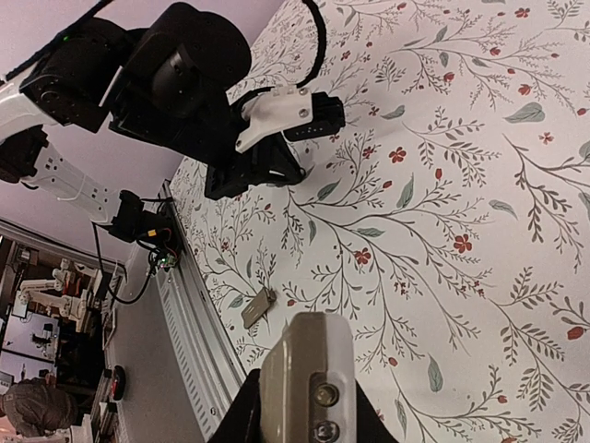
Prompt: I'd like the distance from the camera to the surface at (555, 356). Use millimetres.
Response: About 130 millimetres.

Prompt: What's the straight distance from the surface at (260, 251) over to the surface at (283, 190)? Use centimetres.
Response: About 7.8 centimetres.

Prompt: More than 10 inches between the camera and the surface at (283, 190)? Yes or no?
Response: Yes.

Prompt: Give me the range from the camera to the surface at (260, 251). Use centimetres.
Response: About 37.1 centimetres.

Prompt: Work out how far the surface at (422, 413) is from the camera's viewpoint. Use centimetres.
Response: About 17.8 centimetres.

